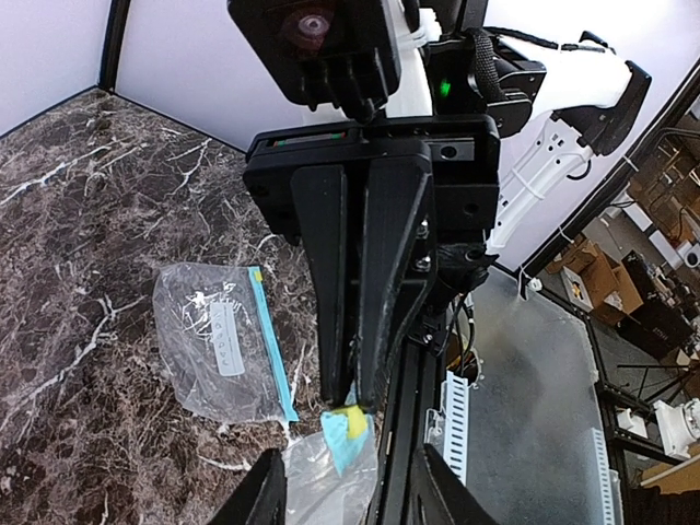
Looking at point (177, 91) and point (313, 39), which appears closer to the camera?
point (313, 39)

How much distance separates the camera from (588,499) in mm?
441

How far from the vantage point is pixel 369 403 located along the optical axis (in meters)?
0.103

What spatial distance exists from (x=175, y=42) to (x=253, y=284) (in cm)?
51.8

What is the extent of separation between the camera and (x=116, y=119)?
55.8 centimetres

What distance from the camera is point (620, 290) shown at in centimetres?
272.1

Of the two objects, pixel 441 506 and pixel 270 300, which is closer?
pixel 441 506

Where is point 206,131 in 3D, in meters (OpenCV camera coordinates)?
(-0.273, -0.269, 0.699)

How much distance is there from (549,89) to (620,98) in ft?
0.480

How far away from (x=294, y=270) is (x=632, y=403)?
80.6cm

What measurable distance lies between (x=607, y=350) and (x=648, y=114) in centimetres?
265.4

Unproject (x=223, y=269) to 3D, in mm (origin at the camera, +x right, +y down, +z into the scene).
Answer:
(-141, 7, 438)

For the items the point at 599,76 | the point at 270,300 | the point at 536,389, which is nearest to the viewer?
the point at 599,76

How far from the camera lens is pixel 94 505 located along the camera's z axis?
0.226 meters

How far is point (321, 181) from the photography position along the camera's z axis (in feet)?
0.412

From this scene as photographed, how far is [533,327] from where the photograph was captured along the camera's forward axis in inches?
26.64

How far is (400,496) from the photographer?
0.228 ft

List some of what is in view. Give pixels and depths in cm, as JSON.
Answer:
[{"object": "slider", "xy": [352, 420], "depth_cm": 9.9}, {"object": "flat bag", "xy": [212, 338], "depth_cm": 38.7}]
